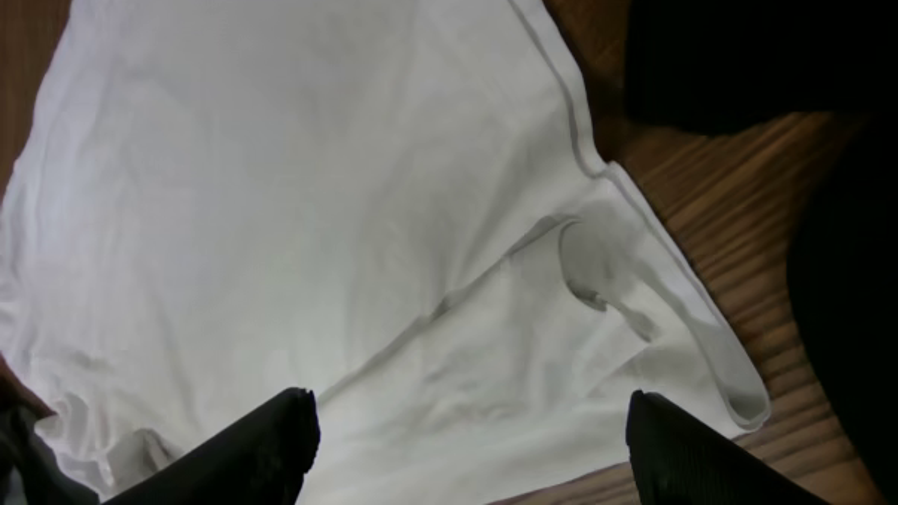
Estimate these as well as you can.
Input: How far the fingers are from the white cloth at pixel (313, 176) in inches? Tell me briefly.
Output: The white cloth at pixel (313, 176) lies roughly 6.4 in from the fingertips.
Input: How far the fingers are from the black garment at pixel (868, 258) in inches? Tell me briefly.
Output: The black garment at pixel (868, 258) lies roughly 4.9 in from the fingertips.
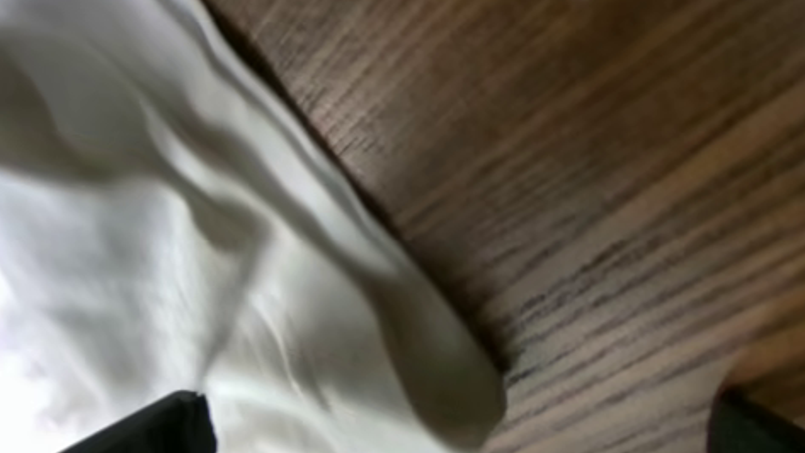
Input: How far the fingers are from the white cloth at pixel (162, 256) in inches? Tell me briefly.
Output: The white cloth at pixel (162, 256) lies roughly 2.7 in from the fingertips.
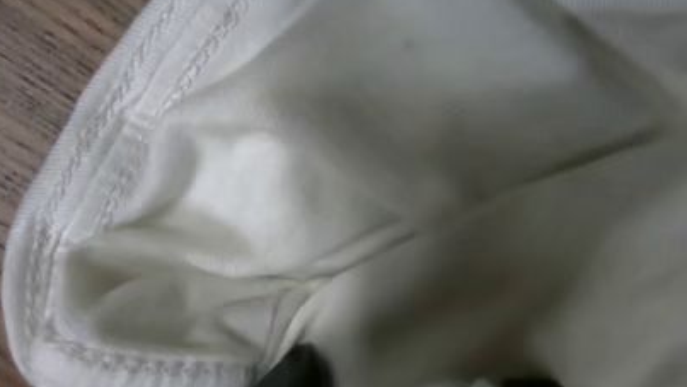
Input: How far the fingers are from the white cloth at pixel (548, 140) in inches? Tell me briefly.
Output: The white cloth at pixel (548, 140) lies roughly 1.8 in from the fingertips.
